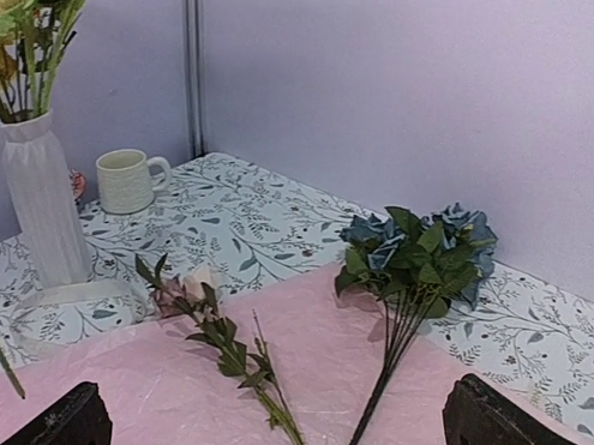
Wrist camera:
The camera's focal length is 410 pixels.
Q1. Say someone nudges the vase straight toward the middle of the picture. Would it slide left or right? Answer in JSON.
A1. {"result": "right"}

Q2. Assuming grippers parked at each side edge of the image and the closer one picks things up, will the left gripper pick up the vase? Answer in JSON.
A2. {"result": "yes"}

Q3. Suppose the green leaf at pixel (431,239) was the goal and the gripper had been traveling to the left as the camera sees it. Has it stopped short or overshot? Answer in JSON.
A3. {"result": "overshot"}

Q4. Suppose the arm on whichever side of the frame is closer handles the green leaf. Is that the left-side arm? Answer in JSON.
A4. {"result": "no"}

